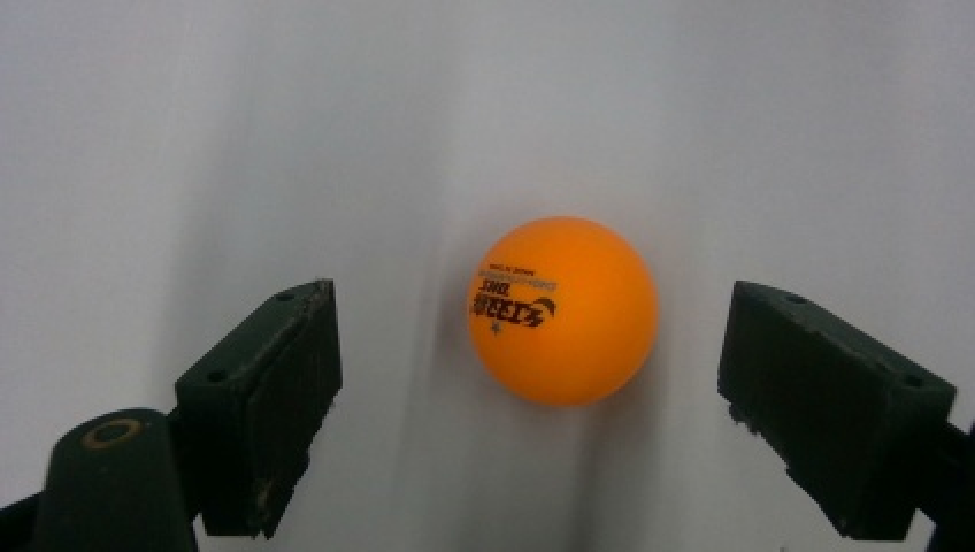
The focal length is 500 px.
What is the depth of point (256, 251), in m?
0.14
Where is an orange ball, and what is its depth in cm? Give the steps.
Pixel: (564, 290)
Edge pixels: (467, 310), (656, 310)
Apparent size = 656 - 467 = 189 px
Actual size ≈ 3.8 cm
Depth = focal length · actual size / apparent size = 500 · 3.8 / 189 = 10.1 cm
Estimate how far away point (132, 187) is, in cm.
14.6
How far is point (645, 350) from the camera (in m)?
0.10
